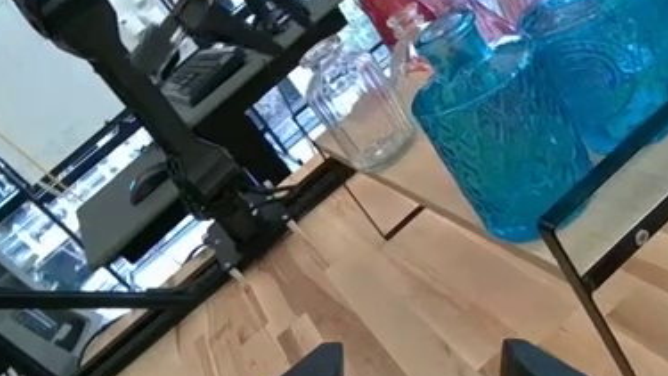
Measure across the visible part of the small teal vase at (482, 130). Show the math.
Actual size ≈ 5.8 cm
Opposite edges: (440, 157), (551, 87)
Size in pixels = √((551 − 440)² + (157 − 87)²) = 131 px
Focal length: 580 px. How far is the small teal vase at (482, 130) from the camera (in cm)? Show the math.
Depth = focal length × actual size ÷ size in pixels = 580 × 5.8 ÷ 131 = 25.7 cm
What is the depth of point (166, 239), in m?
1.149
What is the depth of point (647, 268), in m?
0.430
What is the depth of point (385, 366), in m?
0.518
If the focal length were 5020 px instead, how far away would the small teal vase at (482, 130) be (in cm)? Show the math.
Depth = focal length × actual size ÷ size in pixels = 5020 × 5.8 ÷ 131 = 222.3 cm
